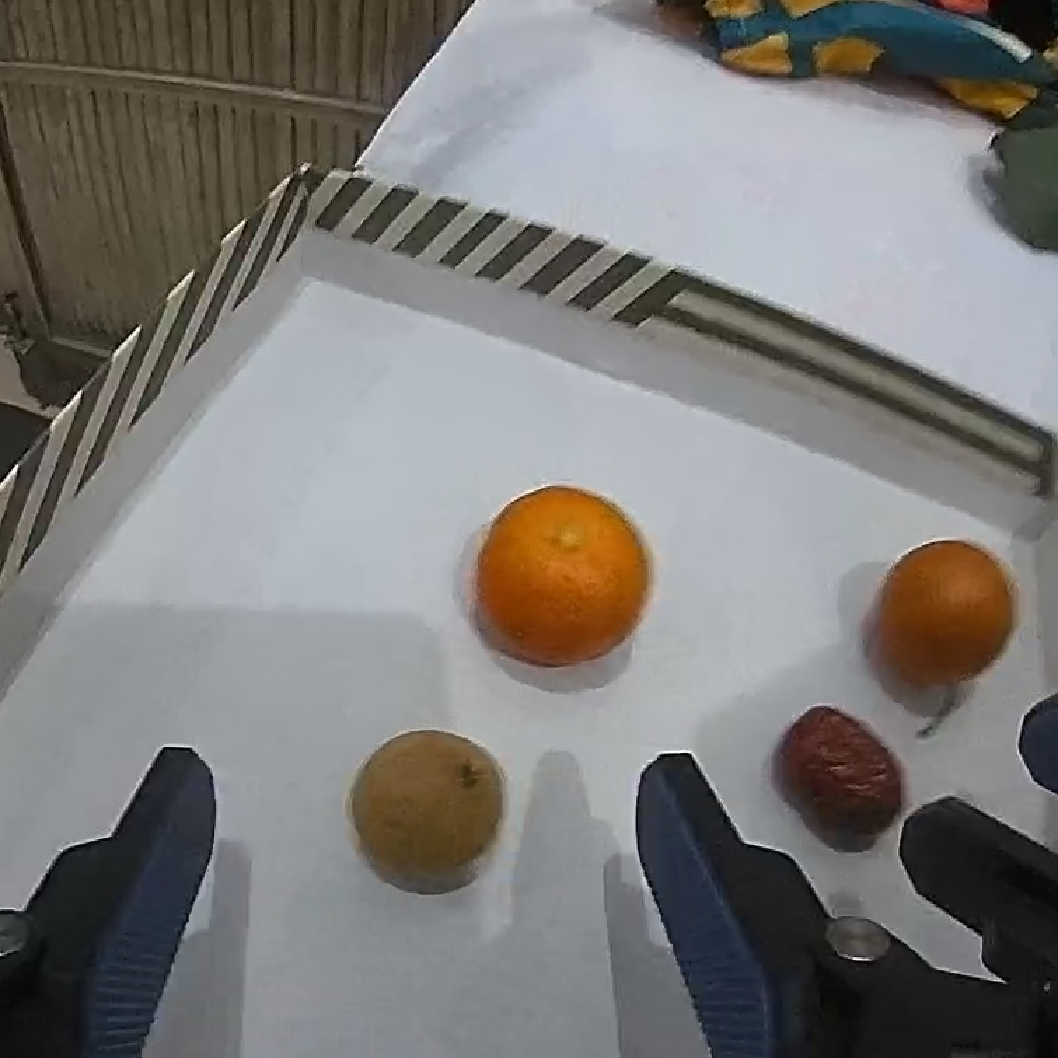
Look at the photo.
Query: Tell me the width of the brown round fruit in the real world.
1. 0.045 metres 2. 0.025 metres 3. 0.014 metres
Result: 2
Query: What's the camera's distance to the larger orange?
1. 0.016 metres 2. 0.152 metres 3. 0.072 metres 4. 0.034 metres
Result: 2
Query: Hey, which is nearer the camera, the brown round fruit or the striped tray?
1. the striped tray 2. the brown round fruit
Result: 2
